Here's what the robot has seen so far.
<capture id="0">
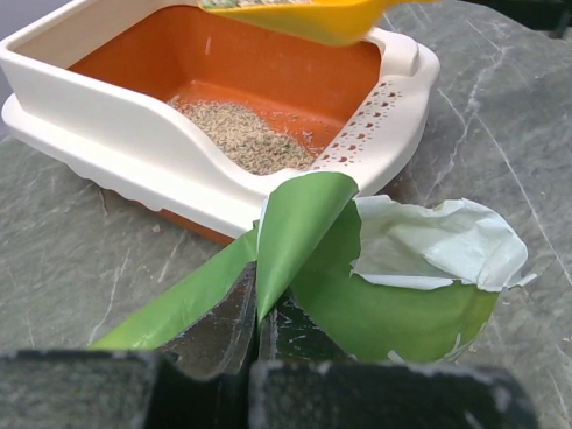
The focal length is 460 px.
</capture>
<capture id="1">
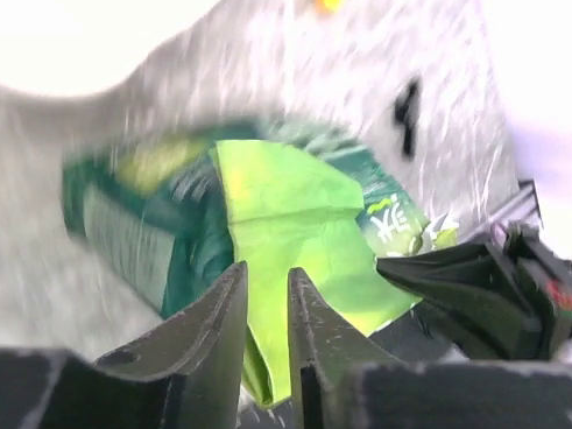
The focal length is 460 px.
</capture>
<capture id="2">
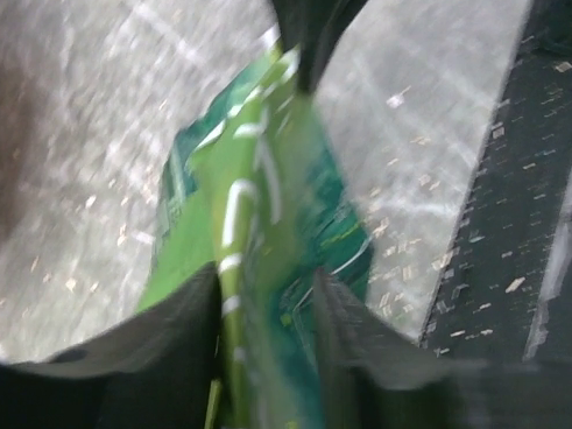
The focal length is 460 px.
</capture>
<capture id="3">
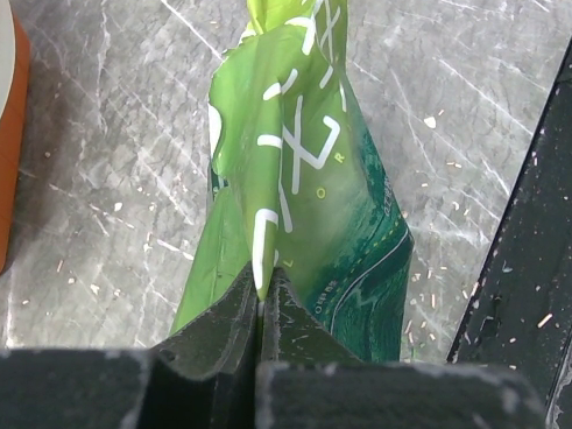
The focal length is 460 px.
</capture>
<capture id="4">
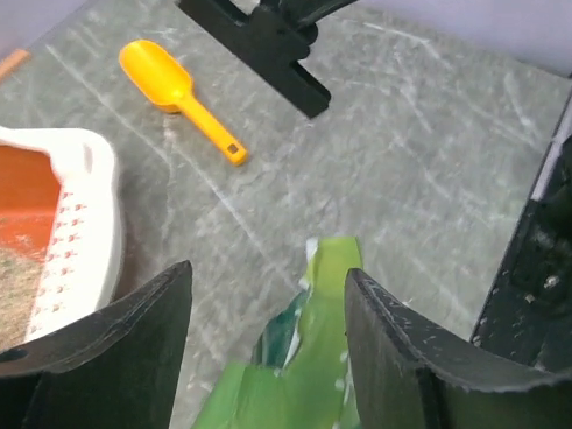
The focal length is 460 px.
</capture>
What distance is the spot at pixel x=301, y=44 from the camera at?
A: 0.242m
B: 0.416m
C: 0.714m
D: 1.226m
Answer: A
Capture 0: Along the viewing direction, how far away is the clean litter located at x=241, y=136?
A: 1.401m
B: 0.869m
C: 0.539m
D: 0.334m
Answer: C
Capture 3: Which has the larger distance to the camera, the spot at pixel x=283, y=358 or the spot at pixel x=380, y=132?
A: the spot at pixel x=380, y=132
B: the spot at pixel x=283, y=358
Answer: A
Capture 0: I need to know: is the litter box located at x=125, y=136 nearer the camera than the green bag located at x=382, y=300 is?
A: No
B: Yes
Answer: A
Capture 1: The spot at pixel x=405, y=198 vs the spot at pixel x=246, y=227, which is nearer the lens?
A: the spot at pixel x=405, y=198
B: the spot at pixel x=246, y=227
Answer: B
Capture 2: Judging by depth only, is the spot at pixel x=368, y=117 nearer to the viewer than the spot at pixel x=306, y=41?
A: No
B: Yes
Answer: A
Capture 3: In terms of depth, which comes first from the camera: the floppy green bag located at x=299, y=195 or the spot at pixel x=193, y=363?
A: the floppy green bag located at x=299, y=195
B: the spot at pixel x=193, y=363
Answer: B
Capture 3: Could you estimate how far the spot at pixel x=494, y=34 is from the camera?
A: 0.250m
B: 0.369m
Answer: B
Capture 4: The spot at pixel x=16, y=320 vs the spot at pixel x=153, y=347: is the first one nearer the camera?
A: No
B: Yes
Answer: A
